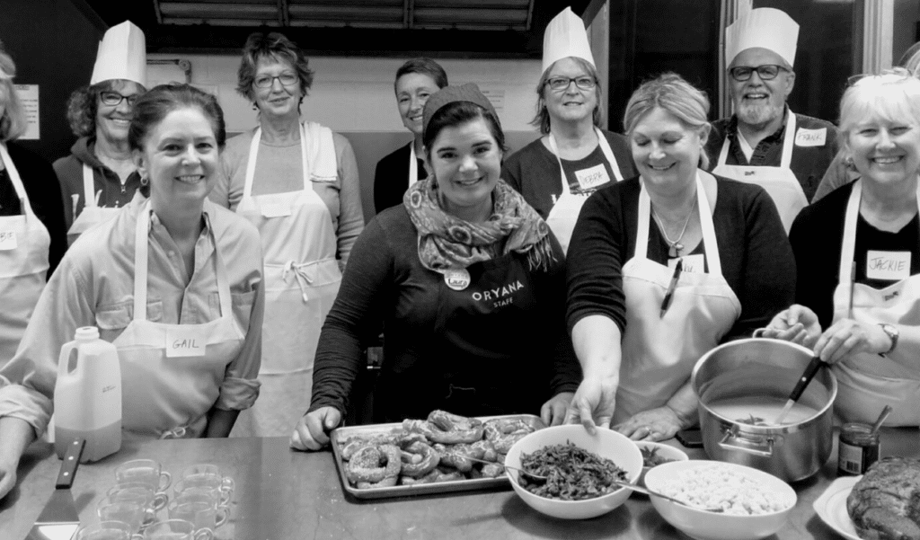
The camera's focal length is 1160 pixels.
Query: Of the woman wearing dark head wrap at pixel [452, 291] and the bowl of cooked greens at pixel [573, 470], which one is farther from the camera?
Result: the woman wearing dark head wrap
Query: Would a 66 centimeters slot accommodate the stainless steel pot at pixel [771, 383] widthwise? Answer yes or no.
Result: yes
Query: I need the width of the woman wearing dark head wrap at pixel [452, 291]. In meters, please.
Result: 0.504 meters
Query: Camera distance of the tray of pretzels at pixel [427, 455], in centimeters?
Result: 219.4 centimeters
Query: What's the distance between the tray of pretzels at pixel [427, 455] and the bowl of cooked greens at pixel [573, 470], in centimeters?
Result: 29.0 centimeters
